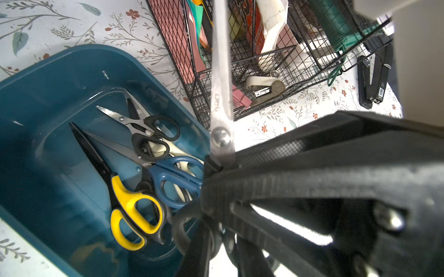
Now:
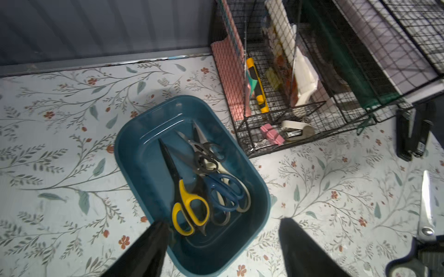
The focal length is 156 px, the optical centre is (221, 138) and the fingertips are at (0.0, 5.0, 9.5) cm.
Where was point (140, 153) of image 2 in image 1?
[38, 149]
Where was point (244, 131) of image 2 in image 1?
[199, 96]
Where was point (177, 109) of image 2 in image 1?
[90, 72]
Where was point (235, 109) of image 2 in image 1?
[184, 66]
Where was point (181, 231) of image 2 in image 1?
[129, 245]
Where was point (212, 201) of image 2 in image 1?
[163, 198]
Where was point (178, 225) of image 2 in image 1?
[123, 238]
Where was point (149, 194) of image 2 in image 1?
[63, 209]
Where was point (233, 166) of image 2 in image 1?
[191, 143]
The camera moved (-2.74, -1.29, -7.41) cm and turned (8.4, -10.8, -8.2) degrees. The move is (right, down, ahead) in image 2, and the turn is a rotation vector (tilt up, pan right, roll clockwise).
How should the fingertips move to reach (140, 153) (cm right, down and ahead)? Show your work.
In image 1: (38, 149)
Lens distortion: small
With the camera's turn undone = (38, 149) rotated by (-8.4, 10.8, 8.2) degrees = (93, 148)
Parallax in x = 93 - 140 = -47 px
Pixels from centre = 93 - 221 = -128 px
Depth = (focal length × move right - pixels from centre × move ahead) / parallax = (156 × (-2.74) - (-128) × (-7.41)) / (-47) = (-427.44 - 948.48) / (-47) = -1375.92 / (-47) = 29.3 cm
Right of the camera = (x - centre x) × depth / focal length = (140 - 221) × 29.3 / 156 = -15.2 cm
Down from the camera = (y - centre y) × depth / focal length = (153 - 138) × 29.3 / 156 = 2.8 cm
Offset = (right, down, depth) - fingertips = (-15.2, 2.8, 29.3) - (0.0, 5.0, 9.5) = (-15.2, -2.2, 19.8) cm
Between the fingers? no
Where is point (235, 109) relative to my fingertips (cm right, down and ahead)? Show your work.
In image 1: (184, 66)
Lens distortion: small, but non-square pixels can throw off triangulation
Depth ≈ 33.6 cm
Right of the camera ≈ 2.9 cm
Down from the camera ≈ -5.9 cm
Offset = (right, down, depth) - fingertips = (2.9, -5.9, 33.6) - (0.0, 5.0, 9.5) = (2.9, -10.9, 24.1) cm
Between the fingers? no
